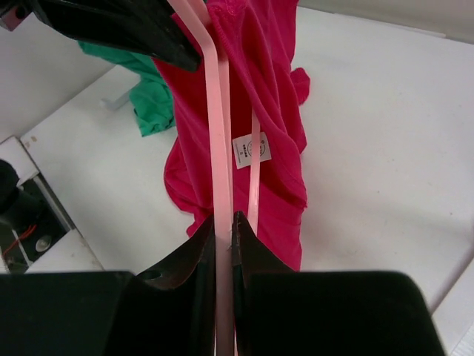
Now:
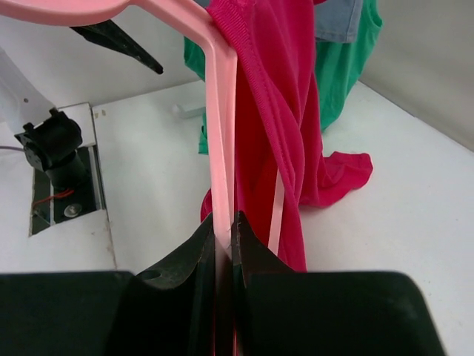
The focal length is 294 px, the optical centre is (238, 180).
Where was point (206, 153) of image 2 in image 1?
[149, 133]
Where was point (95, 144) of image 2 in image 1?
[38, 173]
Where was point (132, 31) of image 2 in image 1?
[18, 41]
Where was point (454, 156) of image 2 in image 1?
[381, 35]
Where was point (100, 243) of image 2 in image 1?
[83, 260]
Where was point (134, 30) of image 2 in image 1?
[19, 39]
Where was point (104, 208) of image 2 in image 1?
[74, 228]
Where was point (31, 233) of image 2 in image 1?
hidden
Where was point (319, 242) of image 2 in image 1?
hidden
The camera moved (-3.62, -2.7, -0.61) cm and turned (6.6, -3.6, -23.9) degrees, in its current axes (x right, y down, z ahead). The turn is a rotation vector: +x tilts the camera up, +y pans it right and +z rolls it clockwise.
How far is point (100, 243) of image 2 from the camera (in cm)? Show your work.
Match in image 1: (83, 260)
Lens distortion: small
Corrected for the turn = (83, 260) rotated by (-6.6, 3.6, 23.9) degrees = (76, 227)
Disparity in x = 76 - 100 = -24 px
Pixels from centre = 76 - 238 = -162 px
Depth = (focal length × move right - pixels from centre × move ahead) / disparity = (294 × (-3.62) - (-162) × (-0.61)) / (-24) = (-1064.28 - 98.82) / (-24) = -1163.1 / (-24) = 48.5 cm
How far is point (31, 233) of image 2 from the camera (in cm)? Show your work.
Match in image 1: hidden, so can't triangulate
Estimated depth ≈ 49.7 cm
